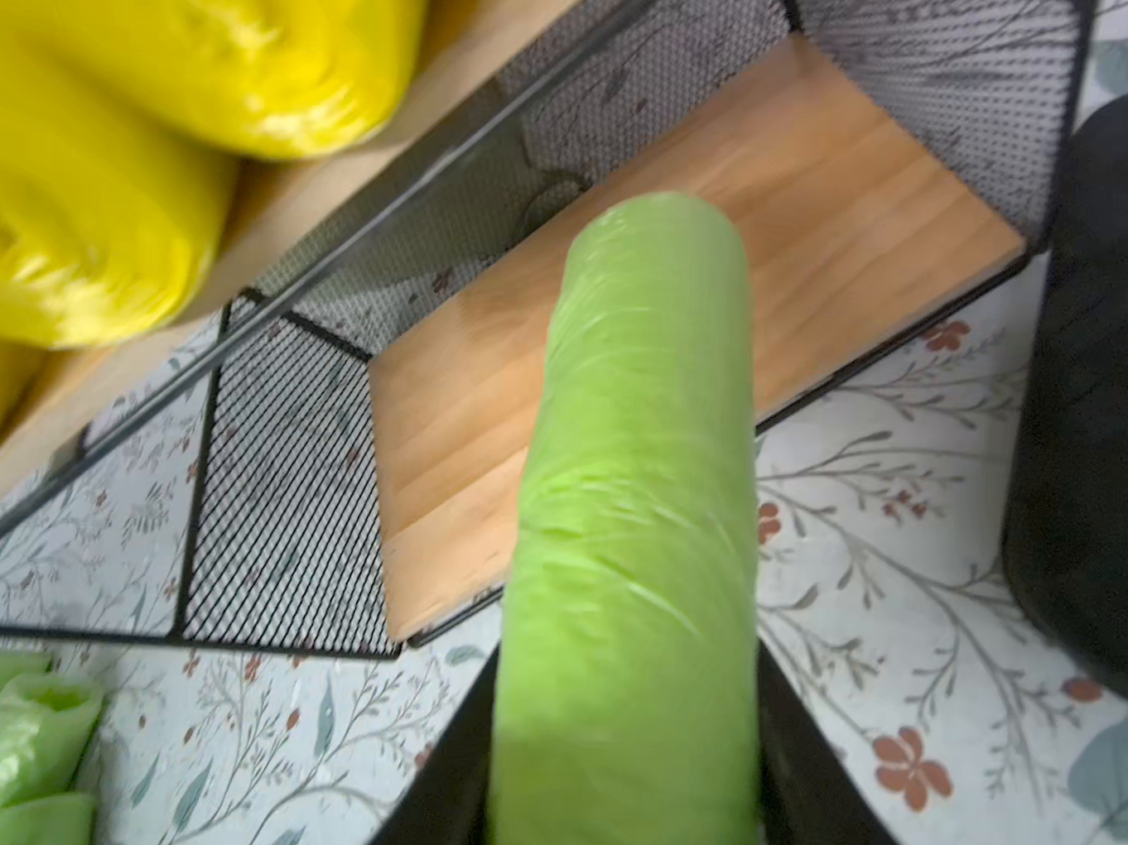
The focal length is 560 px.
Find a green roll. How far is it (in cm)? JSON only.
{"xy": [627, 671], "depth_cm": 7.0}
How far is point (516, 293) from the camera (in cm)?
29.0
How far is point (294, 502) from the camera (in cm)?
33.5
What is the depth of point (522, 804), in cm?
6.5
